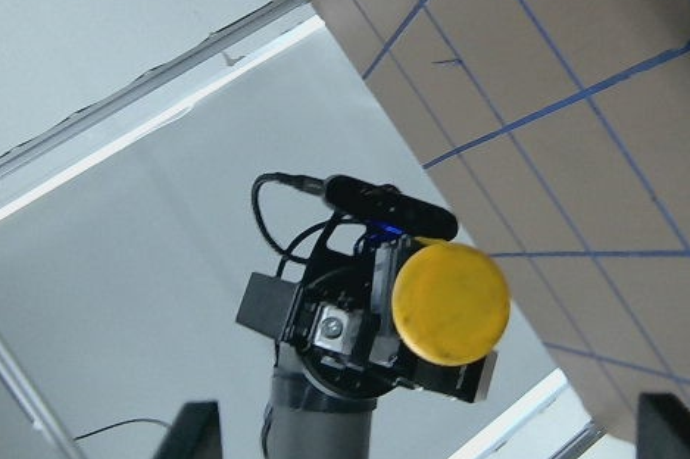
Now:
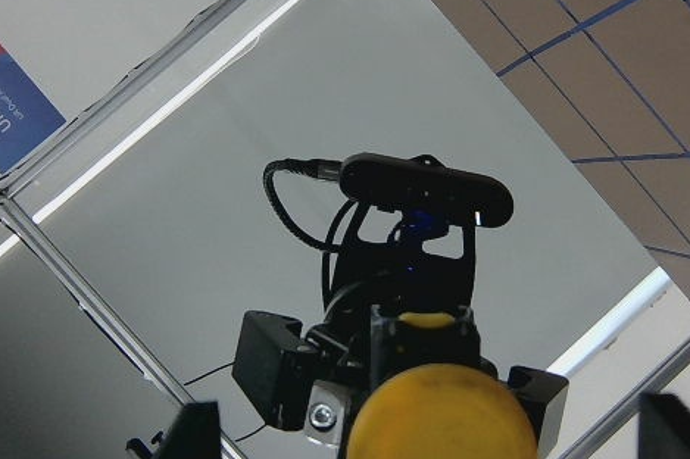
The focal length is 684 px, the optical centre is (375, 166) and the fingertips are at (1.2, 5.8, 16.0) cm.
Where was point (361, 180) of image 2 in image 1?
[342, 192]
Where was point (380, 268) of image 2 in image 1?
[349, 264]
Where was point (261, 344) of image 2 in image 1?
[273, 285]
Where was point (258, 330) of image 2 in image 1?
[268, 279]
